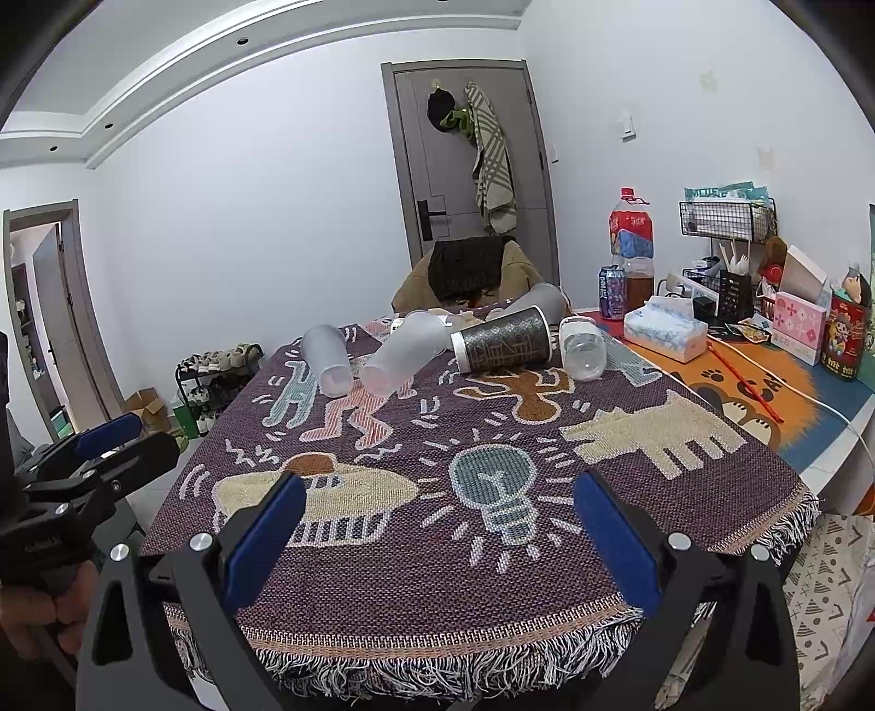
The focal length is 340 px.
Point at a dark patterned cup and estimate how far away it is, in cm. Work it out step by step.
Pixel: (518, 339)
Endpoints: (455, 355), (549, 331)
Size in the image = sqrt((549 - 455)^2 + (355 - 331)^2) = 97 px
Physical size: about 14.0 cm
Depth = focal length * physical size / size in the image = 340 * 14.0 / 97 = 49.1 cm
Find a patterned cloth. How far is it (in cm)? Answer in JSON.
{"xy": [438, 566], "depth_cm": 22.1}
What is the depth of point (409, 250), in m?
1.859
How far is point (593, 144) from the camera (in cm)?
118.2
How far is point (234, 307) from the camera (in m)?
1.847
